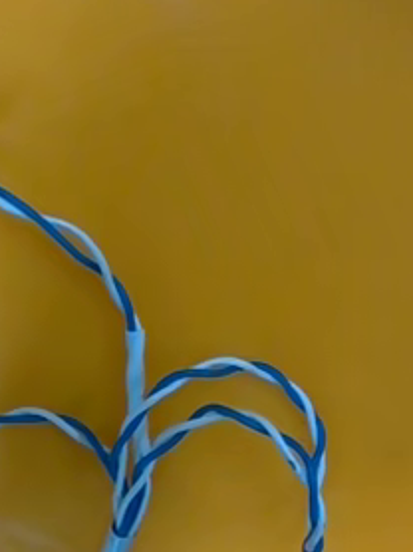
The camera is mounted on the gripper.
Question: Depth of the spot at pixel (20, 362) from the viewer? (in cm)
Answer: 11.8

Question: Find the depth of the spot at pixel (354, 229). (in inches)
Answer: 4.6

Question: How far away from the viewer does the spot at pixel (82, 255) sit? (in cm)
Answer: 11.4

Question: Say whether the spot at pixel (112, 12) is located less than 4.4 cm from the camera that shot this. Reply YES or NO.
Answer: NO

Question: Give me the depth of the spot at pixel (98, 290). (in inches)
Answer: 4.6

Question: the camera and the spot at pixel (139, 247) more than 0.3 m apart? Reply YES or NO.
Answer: NO

